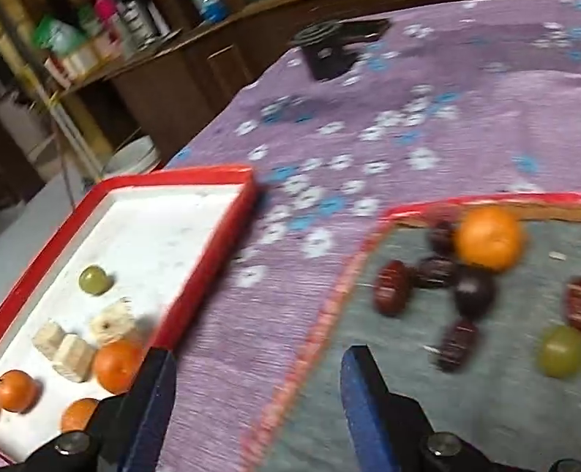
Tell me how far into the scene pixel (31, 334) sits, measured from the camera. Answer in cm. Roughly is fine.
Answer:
35 cm
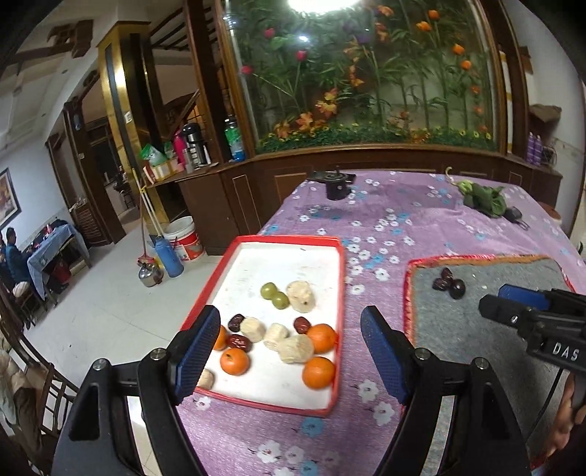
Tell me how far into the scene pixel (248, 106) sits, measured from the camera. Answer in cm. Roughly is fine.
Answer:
129 cm
